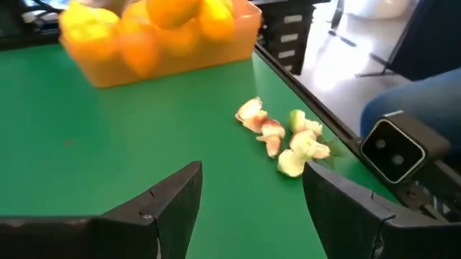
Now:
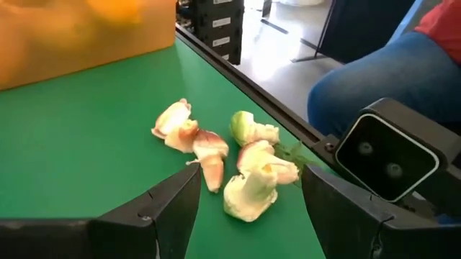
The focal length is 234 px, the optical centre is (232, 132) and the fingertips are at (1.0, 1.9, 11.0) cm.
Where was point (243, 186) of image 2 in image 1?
[291, 156]
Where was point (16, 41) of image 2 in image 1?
[155, 49]
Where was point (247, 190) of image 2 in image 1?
[294, 158]
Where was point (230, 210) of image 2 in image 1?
[281, 169]
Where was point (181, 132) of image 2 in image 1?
[255, 118]
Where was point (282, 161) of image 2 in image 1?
[319, 144]
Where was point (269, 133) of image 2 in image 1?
[314, 126]
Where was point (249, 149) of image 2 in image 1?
[298, 134]
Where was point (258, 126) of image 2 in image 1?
[307, 121]
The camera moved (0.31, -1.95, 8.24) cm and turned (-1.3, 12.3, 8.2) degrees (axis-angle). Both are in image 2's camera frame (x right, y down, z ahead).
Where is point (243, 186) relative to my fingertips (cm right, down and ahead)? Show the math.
Same point in image 1: (291, 156)
Lens distortion: small
With the camera's turn undone = (291, 156) rotated by (1.3, -12.3, -8.2) degrees = (242, 145)
Disparity in y = 145 - 186 = -41 px
Pixels from centre = 145 - 132 = 13 px
Depth = (focal length * move down - pixels from centre * move ahead) / disparity = (234 * (-1.95) - 13 * 8.24) / (-41) = (-456.3 - 107.12) / (-41) = -563.42 / (-41) = 13.7 cm
Right of the camera = (x - centre x) * depth / focal length = (243 - 232) * 13.7 / 234 = 0.6 cm
Down from the camera = (y - centre y) * depth / focal length = (186 - 132) * 13.7 / 234 = 3.2 cm
Offset = (right, down, depth) - fingertips = (0.6, 3.2, 13.7) - (1.0, 1.9, 11.0) = (-0.4, 1.3, 2.7) cm
Between the fingers? no
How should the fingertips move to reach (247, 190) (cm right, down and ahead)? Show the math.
Same point in image 1: (294, 158)
Lens distortion: small
With the camera's turn undone = (294, 158) rotated by (1.3, -12.3, -8.2) degrees = (245, 147)
Disparity in y = 147 - 190 = -43 px
Pixels from centre = 147 - 132 = 15 px
Depth = (focal length * move down - pixels from centre * move ahead) / disparity = (234 * (-1.95) - 15 * 8.24) / (-43) = (-456.3 - 123.6) / (-43) = -579.9 / (-43) = 13.5 cm
Right of the camera = (x - centre x) * depth / focal length = (247 - 232) * 13.5 / 234 = 0.9 cm
Down from the camera = (y - centre y) * depth / focal length = (190 - 132) * 13.5 / 234 = 3.3 cm
Offset = (right, down, depth) - fingertips = (0.9, 3.3, 13.5) - (1.0, 1.9, 11.0) = (-0.1, 1.4, 2.5) cm
Between the fingers? no
